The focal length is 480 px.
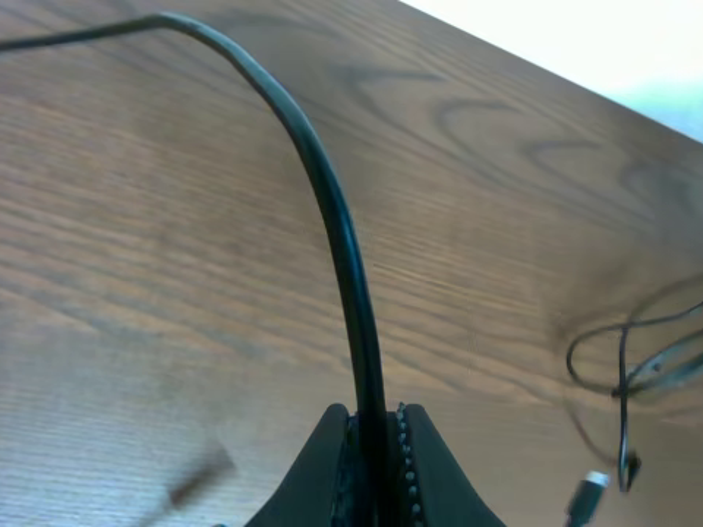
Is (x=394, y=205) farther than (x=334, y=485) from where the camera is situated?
Yes

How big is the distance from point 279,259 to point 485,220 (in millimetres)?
198

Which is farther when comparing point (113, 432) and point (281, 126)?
point (281, 126)

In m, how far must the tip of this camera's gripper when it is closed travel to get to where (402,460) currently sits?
0.016

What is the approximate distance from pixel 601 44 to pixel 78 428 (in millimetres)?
550

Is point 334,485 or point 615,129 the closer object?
point 334,485

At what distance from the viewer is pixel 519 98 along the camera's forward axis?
48.1 centimetres

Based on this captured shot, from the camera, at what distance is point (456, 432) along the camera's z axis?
0.391 meters

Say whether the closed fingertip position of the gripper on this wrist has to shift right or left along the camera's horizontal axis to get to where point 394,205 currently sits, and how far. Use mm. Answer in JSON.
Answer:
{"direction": "right", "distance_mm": 33}

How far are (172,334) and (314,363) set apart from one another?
0.103 metres

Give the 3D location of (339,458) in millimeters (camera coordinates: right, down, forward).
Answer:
(-2, 29, 71)

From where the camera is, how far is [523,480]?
1.327 ft

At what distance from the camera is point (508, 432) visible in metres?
0.408

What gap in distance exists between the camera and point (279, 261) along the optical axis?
36.6cm

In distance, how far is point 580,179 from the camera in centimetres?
49.2

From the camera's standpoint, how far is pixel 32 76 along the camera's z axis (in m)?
0.330

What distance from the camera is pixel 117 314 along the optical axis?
323 millimetres

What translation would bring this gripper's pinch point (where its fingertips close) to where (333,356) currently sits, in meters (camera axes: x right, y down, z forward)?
(-0.018, 0.038, 0.272)

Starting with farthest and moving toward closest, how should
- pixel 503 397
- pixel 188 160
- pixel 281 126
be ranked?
pixel 503 397
pixel 281 126
pixel 188 160

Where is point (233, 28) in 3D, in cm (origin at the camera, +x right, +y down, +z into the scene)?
(-9.5, -18.9, 38.6)

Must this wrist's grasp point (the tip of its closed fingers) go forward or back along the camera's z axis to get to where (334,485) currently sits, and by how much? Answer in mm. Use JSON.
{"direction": "back", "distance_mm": 30}

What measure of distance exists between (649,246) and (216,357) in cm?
46.9

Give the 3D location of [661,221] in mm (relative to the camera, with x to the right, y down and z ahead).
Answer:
(356, -48, 525)

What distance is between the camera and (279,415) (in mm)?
346

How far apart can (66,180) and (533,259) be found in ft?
1.282

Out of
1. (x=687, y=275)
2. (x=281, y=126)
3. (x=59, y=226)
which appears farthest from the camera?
(x=687, y=275)

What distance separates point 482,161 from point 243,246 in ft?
0.790
